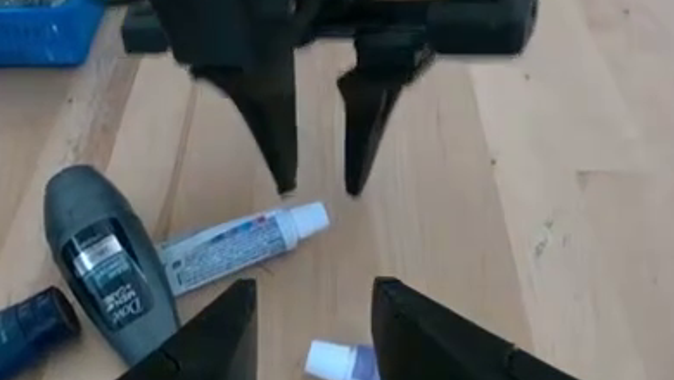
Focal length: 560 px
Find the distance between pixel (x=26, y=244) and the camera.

29.2 cm

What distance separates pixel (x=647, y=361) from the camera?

28.3 cm

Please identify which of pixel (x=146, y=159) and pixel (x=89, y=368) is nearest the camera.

Pixel (x=89, y=368)

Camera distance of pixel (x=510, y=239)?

31.4 cm

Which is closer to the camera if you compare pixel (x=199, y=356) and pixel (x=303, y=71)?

Pixel (x=199, y=356)

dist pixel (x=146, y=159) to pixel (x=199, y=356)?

28.8 cm

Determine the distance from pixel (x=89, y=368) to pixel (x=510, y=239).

22.9 cm

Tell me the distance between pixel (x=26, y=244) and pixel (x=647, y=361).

32.5 cm

